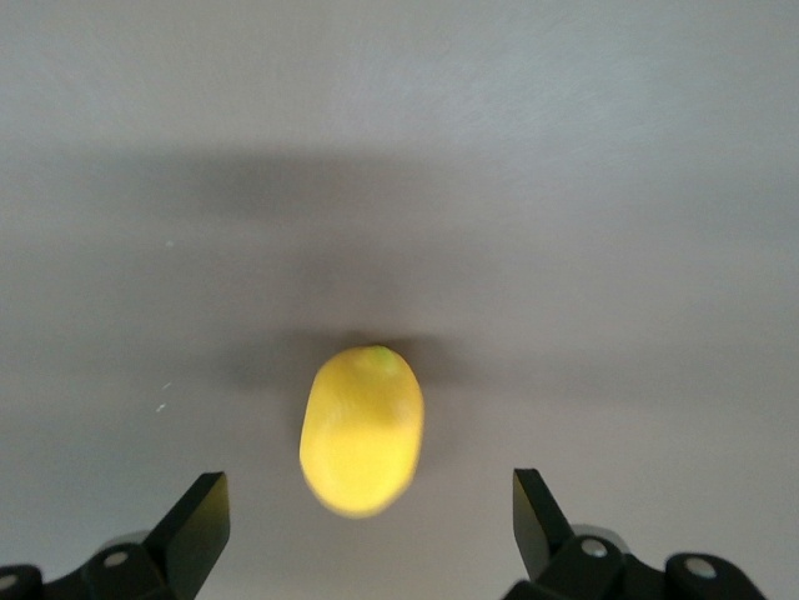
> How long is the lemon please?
8.6 cm.
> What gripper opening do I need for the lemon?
5.7 cm.
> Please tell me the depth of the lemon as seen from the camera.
21.9 cm.
